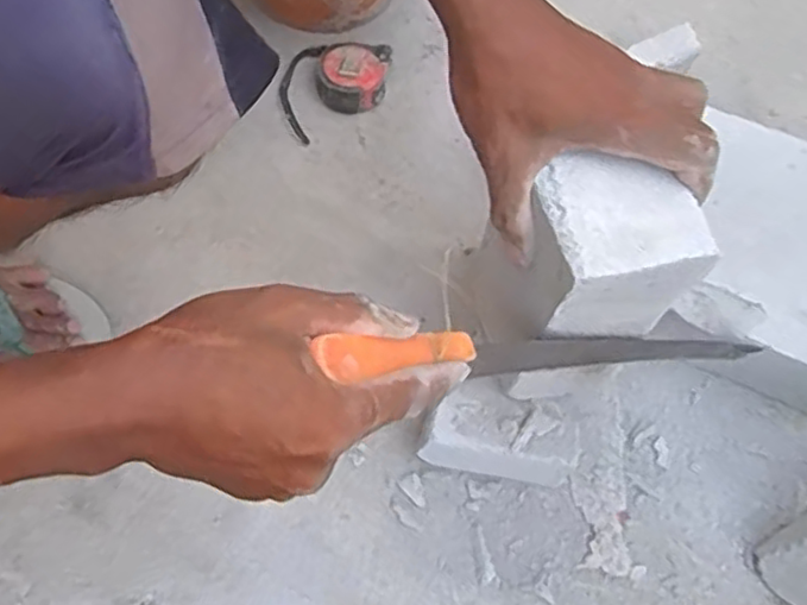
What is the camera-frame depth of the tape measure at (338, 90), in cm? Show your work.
Edge pixels: (277, 91), (386, 91)
Physical size across the line of sight ≈ 10.5 cm
Apparent size = 386 - 277 = 109 px
Focal length ≈ 760 px
Depth = focal length × physical size / apparent size = 760 × 10.5 / 109 = 73.2 cm
